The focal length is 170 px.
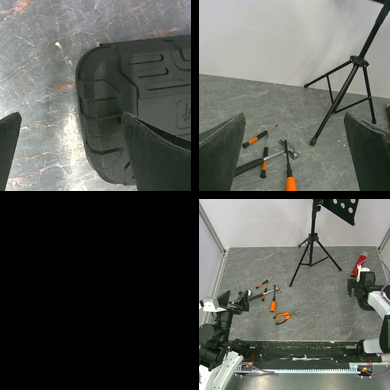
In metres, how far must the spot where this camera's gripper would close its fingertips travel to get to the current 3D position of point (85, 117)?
0.013

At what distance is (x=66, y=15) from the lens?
189 millimetres

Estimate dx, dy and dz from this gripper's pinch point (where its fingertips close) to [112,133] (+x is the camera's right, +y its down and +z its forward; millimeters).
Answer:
(36, 15, 7)

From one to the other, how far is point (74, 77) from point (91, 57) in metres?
0.067

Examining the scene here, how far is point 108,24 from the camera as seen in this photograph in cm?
20.3

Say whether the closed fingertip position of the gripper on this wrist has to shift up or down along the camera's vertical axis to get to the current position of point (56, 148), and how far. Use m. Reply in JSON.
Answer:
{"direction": "down", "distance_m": 0.051}

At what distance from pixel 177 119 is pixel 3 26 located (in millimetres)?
201

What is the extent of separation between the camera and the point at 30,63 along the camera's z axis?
18.9 cm

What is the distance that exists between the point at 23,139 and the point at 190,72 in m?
0.192

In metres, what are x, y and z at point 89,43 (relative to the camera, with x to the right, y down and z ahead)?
(-0.008, -0.061, 0.201)

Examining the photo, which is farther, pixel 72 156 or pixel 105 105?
pixel 72 156

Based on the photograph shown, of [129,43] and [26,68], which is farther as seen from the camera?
[26,68]

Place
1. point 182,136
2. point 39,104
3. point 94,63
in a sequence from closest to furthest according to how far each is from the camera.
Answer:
point 94,63 < point 182,136 < point 39,104

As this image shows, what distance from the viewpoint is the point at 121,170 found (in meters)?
0.167

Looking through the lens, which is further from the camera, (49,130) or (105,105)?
(49,130)

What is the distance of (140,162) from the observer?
11.2 cm

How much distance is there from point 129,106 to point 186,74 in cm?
5.9

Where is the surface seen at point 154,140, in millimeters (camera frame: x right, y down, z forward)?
(30, 23, 93)

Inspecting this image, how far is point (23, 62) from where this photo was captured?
0.186 m

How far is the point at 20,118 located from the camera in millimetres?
145

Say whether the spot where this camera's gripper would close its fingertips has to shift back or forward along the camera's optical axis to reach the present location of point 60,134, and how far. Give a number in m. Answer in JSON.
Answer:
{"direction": "forward", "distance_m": 0.066}

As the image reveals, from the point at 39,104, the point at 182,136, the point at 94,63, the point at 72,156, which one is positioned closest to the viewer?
the point at 94,63

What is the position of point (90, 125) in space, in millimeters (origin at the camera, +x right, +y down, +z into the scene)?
(-5, 26, 149)

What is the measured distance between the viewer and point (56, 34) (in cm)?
19.0

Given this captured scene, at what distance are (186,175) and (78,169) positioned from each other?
18.3 centimetres

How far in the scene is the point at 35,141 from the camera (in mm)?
207

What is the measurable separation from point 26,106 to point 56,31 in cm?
9.4
